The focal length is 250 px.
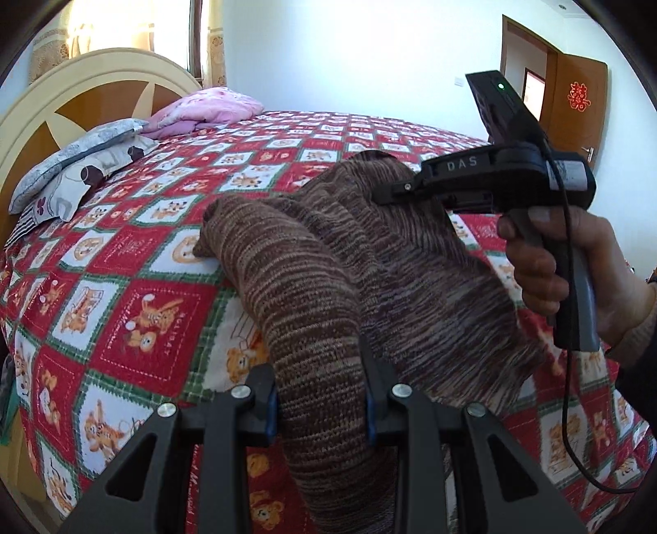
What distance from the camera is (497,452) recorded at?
46mm

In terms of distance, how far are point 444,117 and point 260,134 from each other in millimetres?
2004

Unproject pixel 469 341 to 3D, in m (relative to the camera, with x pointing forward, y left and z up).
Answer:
(0.141, -0.097, -0.041)

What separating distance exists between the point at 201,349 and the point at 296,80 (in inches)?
92.41

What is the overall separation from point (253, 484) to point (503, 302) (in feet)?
0.700

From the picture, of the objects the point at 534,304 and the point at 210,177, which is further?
the point at 210,177

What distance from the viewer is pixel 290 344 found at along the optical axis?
0.092 meters

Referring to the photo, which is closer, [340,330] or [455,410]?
[455,410]

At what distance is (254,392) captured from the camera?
0.078m

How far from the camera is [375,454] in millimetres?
76

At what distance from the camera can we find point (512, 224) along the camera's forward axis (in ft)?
0.423

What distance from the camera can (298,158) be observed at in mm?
467

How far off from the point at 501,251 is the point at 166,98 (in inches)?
61.43

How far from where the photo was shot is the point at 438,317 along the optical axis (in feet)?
0.489

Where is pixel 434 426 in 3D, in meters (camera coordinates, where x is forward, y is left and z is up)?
(0.058, -0.033, -0.043)

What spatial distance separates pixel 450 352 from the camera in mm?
135

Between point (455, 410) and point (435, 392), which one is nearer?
point (455, 410)
